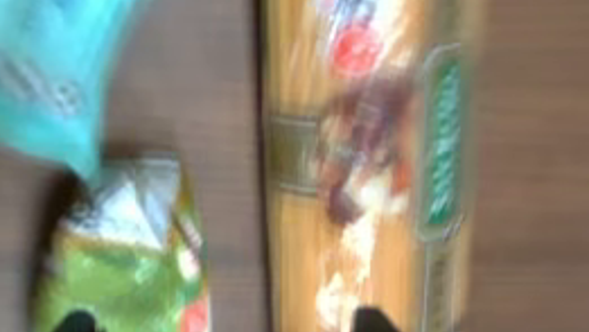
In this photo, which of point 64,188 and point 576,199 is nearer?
point 64,188

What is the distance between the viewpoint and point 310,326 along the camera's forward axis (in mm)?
302

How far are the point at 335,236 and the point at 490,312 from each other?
122 millimetres

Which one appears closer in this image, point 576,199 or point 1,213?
point 1,213

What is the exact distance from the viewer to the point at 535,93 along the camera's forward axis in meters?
0.329

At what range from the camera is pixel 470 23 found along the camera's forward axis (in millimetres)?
269

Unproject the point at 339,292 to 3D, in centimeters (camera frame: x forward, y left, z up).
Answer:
(29.5, -1.6, -4.8)

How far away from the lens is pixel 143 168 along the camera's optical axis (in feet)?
0.844

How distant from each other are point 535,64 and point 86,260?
0.205 metres

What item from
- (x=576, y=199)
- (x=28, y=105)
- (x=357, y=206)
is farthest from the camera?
(x=576, y=199)

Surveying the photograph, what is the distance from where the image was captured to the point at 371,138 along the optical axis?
26.9 cm

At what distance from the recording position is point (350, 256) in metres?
0.289

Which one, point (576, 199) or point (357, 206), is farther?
point (576, 199)

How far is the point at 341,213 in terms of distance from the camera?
280 mm

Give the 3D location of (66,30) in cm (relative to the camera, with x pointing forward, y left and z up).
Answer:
(22.7, 7.3, 4.3)

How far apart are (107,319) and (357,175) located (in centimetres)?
10.2

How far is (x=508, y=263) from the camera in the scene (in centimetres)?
36.1

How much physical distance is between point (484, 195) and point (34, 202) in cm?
19.5

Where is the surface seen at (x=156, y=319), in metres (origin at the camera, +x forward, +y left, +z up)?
(0.256, 0.048, -0.053)

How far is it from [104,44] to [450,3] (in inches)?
4.70

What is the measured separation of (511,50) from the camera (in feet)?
1.040

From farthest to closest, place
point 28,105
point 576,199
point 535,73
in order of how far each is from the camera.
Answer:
point 576,199 → point 535,73 → point 28,105

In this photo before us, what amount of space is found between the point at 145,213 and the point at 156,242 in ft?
0.033
